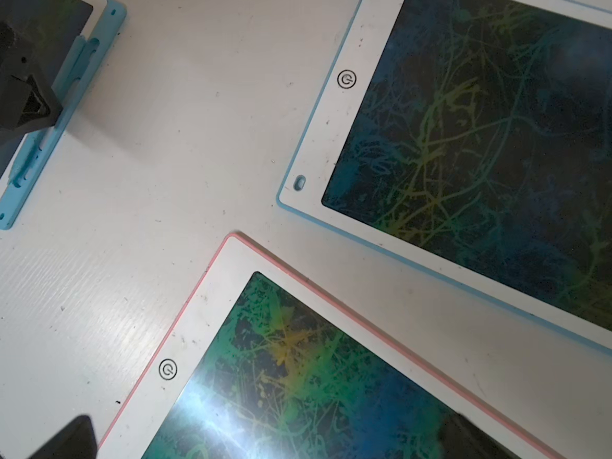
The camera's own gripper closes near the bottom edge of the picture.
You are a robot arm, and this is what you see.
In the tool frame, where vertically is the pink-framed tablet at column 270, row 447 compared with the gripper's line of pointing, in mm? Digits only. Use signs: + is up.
-115
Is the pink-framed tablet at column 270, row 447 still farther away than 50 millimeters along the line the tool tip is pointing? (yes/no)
Yes
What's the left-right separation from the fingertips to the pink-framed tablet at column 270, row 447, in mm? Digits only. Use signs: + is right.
7
